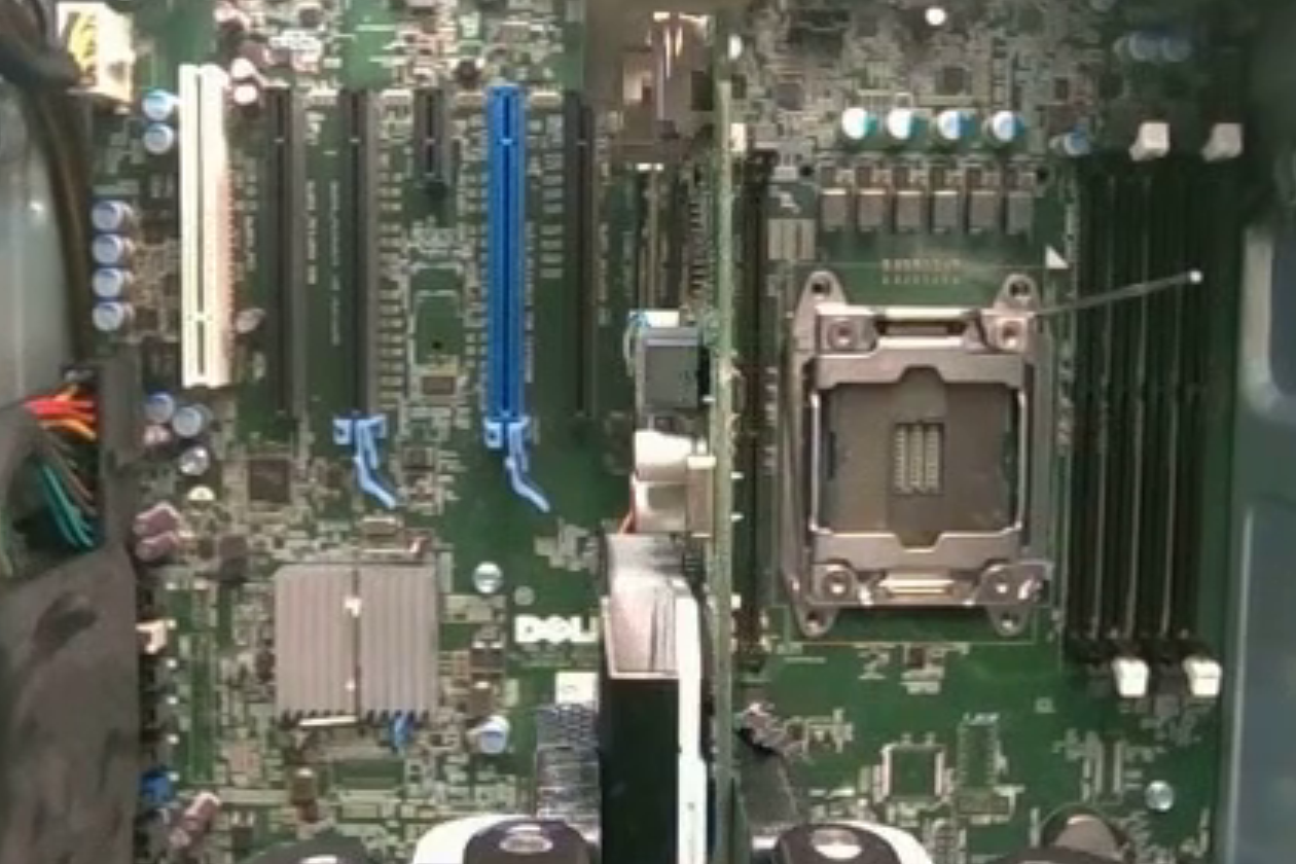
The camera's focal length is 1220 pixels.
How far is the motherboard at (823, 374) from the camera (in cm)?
34.2
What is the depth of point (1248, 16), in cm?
33.3
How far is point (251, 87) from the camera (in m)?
0.326
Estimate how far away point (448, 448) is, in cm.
34.1
